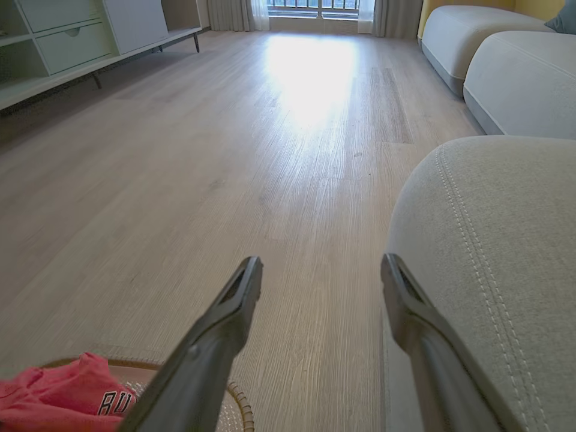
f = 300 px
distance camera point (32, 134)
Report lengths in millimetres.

The depth is 1269mm.

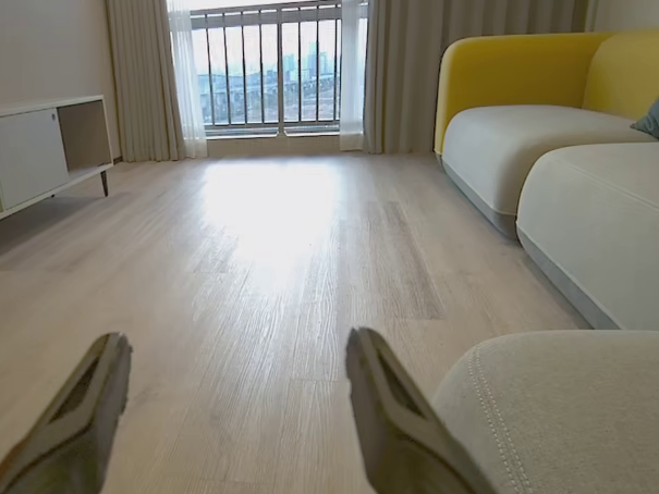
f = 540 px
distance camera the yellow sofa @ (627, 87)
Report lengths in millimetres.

The depth is 2217mm.

